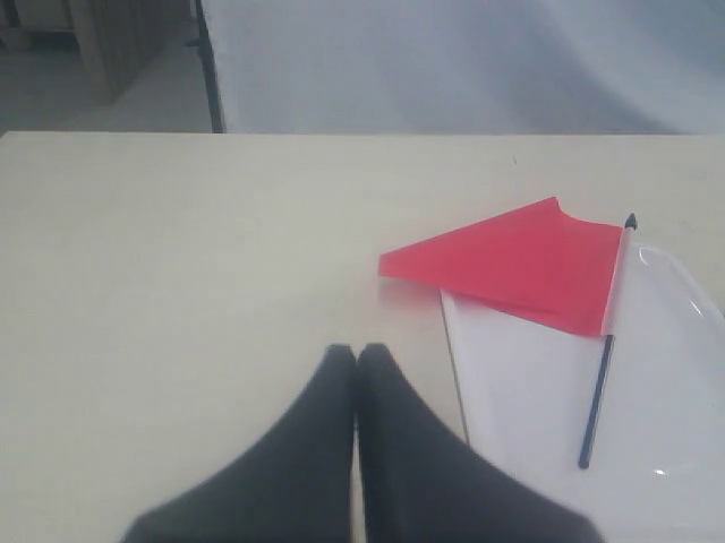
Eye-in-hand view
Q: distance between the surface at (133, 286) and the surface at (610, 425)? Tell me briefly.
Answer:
Just about 34.0 cm.
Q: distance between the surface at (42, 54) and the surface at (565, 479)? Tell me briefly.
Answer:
Just about 315.7 cm.
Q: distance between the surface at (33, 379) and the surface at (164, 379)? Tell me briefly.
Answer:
Just about 8.2 cm.
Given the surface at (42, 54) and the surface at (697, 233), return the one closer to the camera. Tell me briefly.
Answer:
The surface at (697, 233) sits closer.
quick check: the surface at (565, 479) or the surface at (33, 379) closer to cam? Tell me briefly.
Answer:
Pretty sure it's the surface at (565, 479).
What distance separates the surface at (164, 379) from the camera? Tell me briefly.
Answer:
It's 34.9 cm away.
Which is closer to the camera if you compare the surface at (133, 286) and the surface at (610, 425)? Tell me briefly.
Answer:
The nearer one is the surface at (610, 425).
